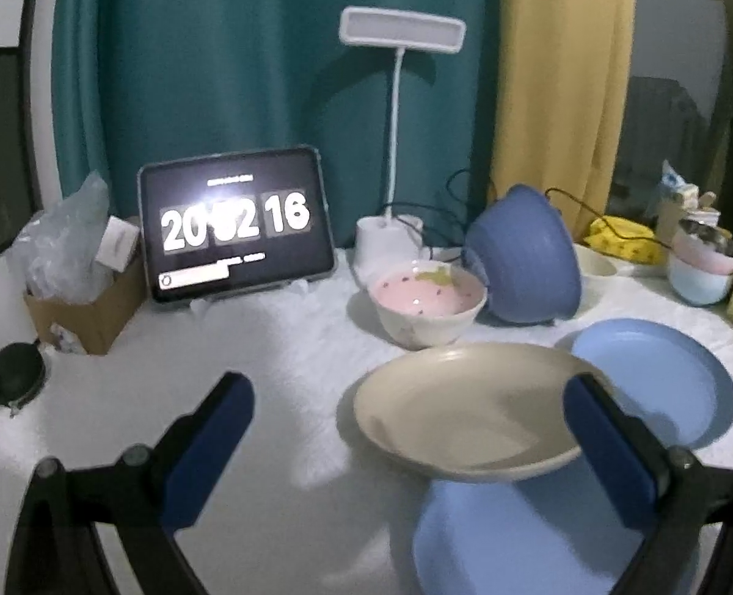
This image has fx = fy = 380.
What's the range from the camera to the surface at (x=269, y=564)? 0.183 m
If you measured straight from the surface at (x=517, y=43) to the surface at (x=510, y=483) with a ruler, what would you get? 0.514 m
The surface at (x=451, y=509) or the surface at (x=517, y=43), farther from camera? The surface at (x=517, y=43)
Which object lies further away from the lens, the surface at (x=510, y=483) or the surface at (x=621, y=49)? The surface at (x=621, y=49)
